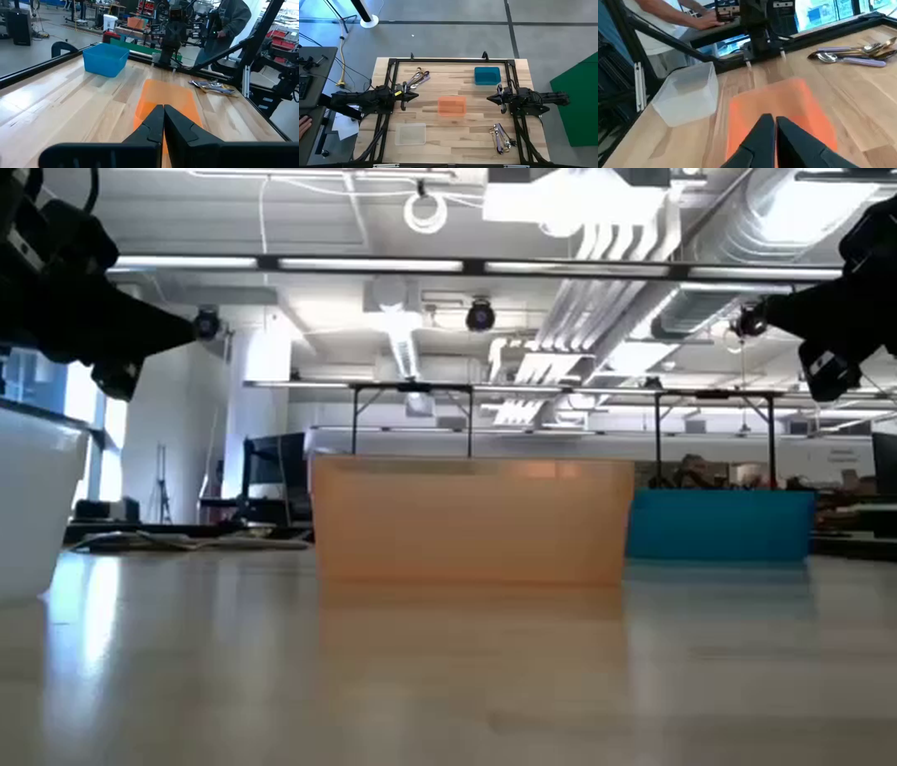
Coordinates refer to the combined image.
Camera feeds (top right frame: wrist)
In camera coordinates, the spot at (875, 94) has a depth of 42 cm.
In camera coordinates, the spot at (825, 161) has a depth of 7 cm.
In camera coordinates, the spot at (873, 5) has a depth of 330 cm.
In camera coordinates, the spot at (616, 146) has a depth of 55 cm.
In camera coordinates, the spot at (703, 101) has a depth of 52 cm.
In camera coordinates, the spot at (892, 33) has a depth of 64 cm.
